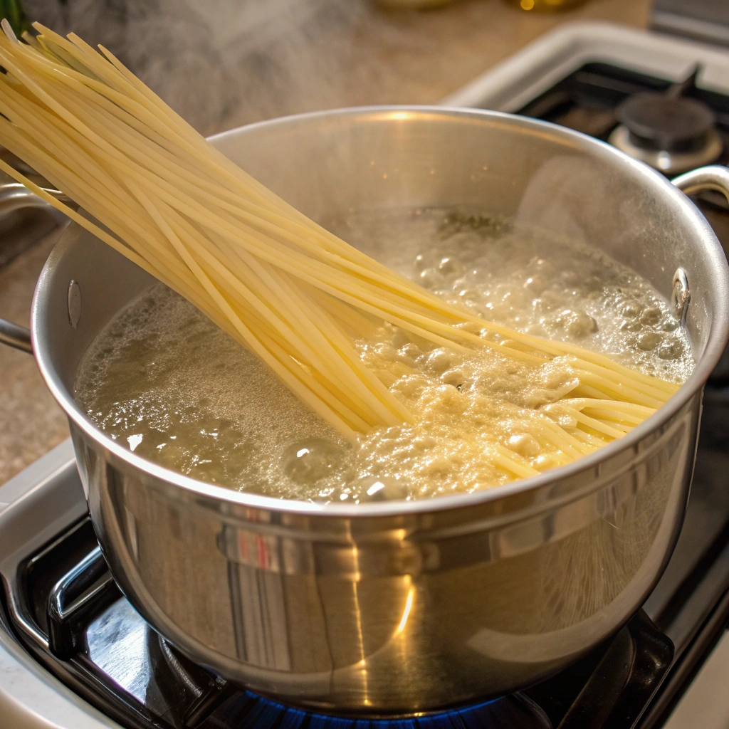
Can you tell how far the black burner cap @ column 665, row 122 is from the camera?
Close to 0.801 m.
